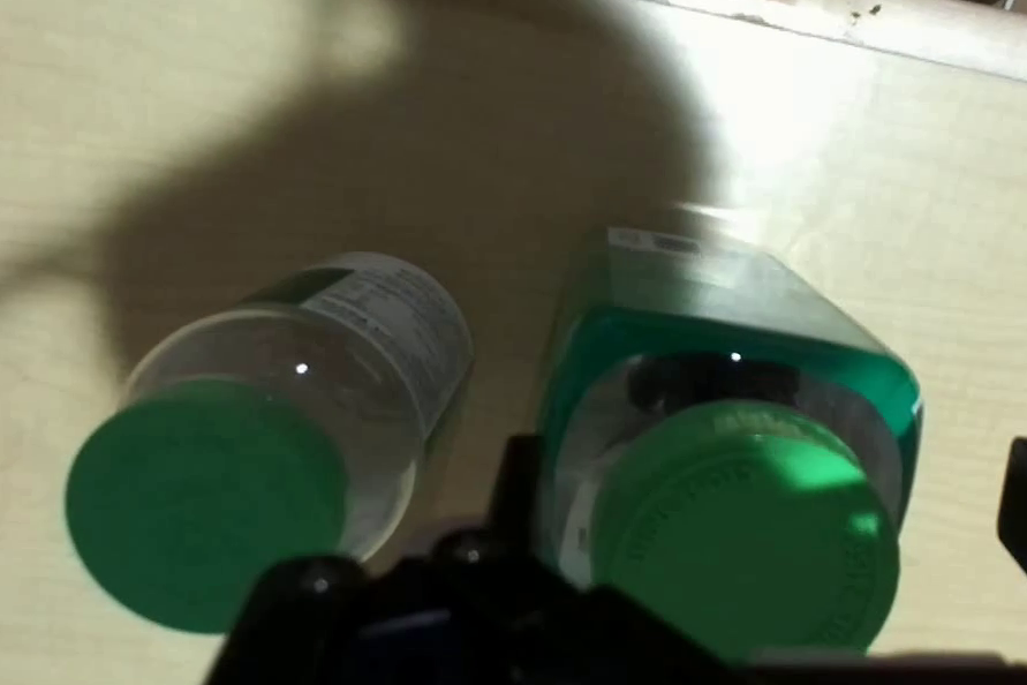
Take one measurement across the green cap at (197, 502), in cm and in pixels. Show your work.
True size ≈ 5.9 cm
Opposite edges: (95, 577), (310, 420)
Apparent size = √((310 − 95)² + (577 − 420)²) = 266 px
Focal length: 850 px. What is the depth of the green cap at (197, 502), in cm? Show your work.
Depth = focal length × true size / apparent size = 850 × 5.9 / 266 = 18.9 cm
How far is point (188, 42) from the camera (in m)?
0.312
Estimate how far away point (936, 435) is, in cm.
36.8
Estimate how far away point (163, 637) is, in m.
0.379
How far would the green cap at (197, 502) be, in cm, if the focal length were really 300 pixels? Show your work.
Depth = focal length × true size / apparent size = 300 × 5.9 / 266 = 6.7 cm
